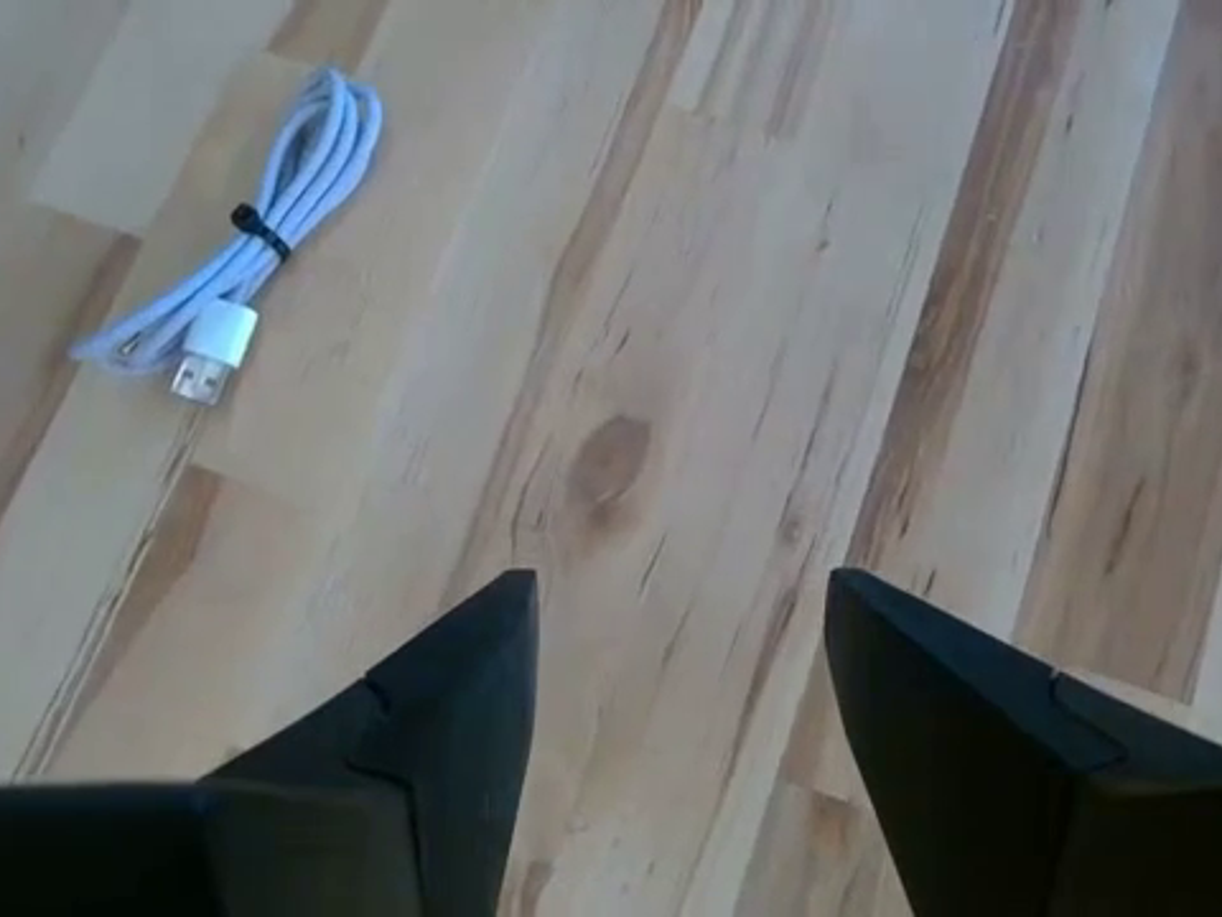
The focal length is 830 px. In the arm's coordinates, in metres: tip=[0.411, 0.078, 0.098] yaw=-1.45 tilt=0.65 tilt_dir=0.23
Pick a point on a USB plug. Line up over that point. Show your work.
USB plug: pixel (245, 243)
Spot straight below the gripper: (692, 649)
Offset right in the image ≈ -0.122 m
Offset up in the image ≈ 0.108 m
Image right, in the arm's axes = (cos(yaw), sin(yaw)) = (cos(-1.45), sin(-1.45)) = (0.121, -0.993)
Image up, in the arm's axes = (-sin(yaw), cos(yaw)) = (0.993, 0.121)
Move = offset right × image right + offset up × image up = -0.122 × (0.121, -0.993) + 0.108 × (0.993, 0.121) = (0.092, 0.134) m
Target = tip + move = (0.411, 0.078) + (0.092, 0.134) = (0.503, 0.212) m
Distance to move = √(0.092² + 0.134²) = 0.163 m
Lined up to begin with (within 0.02 m)? 0.163 ≥ 0.02, so no
